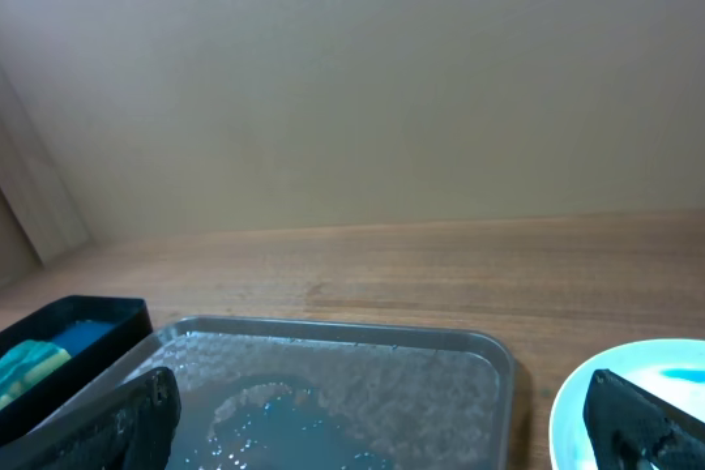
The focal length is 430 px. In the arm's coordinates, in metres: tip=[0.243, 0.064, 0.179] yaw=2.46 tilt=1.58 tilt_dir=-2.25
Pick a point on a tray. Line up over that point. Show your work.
Tray: pixel (312, 393)
Where the gripper would land: below the picture
Offset right in the picture ≈ -0.101 m
Offset up in the picture ≈ 0.204 m
Picture right, in the arm's axes = (cos(yaw), sin(yaw)) = (cos(2.46), sin(2.46)) = (-0.777, 0.630)
Picture up, in the arm's axes = (-sin(yaw), cos(yaw)) = (-0.630, -0.777)
Move = offset right · picture right + offset up · picture up = -0.101 · (-0.777, 0.630) + 0.204 · (-0.630, -0.777) = (-0.050, -0.222) m
Goal = tip + move = (0.243, 0.064) + (-0.050, -0.222) = (0.193, -0.158) m
Length of the move = √((-0.050)² + (-0.222)²) = 0.228 m
Lined up already (within 0.02 m)? 0.228 ≥ 0.02, so no
